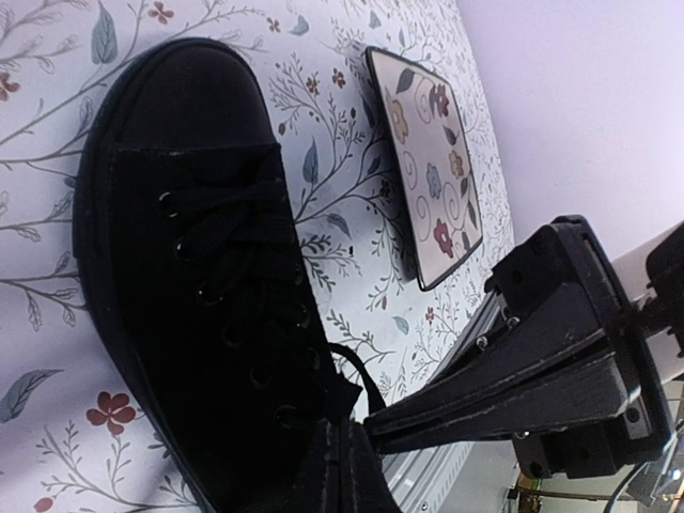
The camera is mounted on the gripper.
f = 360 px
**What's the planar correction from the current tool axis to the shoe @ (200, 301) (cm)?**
left: 4.6 cm and up: 2.3 cm

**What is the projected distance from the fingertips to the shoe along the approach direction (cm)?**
approximately 3.3 cm

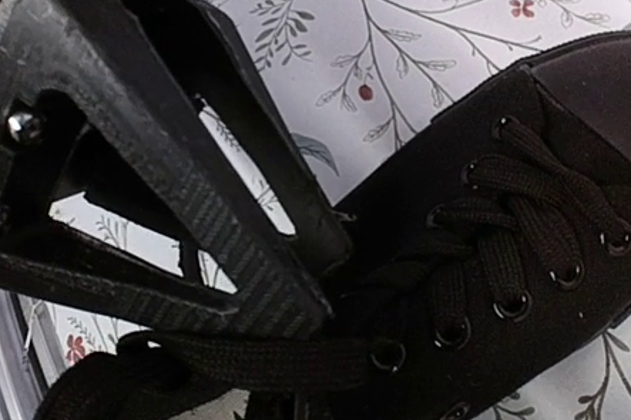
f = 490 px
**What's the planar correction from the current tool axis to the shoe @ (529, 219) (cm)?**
right: 5.8 cm and up: 2.8 cm

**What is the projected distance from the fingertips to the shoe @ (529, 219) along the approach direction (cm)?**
approximately 3.1 cm

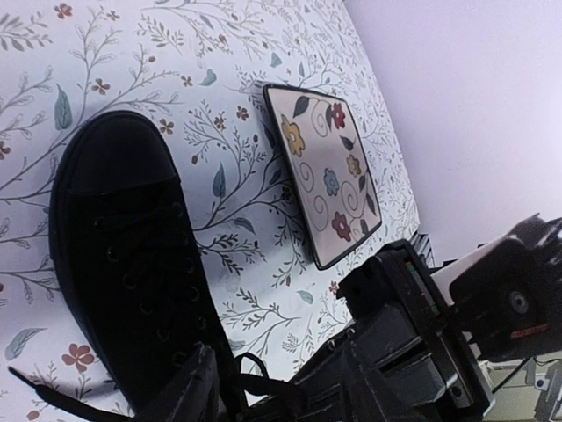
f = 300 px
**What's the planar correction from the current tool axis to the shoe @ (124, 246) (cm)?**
left: 8.0 cm and up: 0.8 cm

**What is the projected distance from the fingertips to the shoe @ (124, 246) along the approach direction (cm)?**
approximately 5.5 cm

